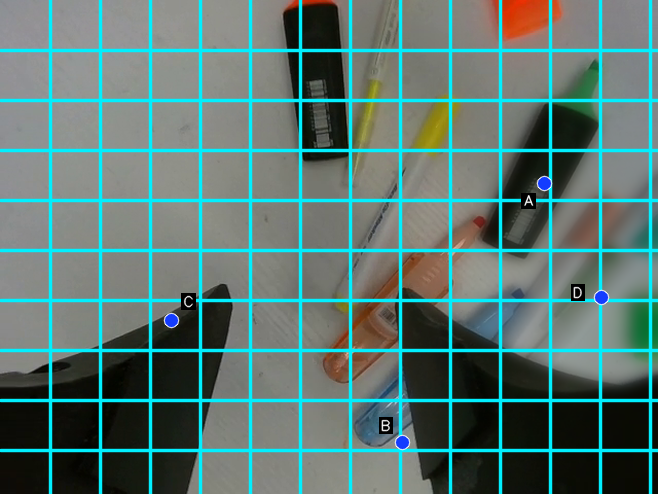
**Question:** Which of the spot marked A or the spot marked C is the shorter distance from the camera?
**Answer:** spot marked C

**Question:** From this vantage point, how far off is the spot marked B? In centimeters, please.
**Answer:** 23.0

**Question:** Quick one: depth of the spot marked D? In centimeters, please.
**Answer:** 20.4

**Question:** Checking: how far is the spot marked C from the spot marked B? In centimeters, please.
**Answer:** 17.3

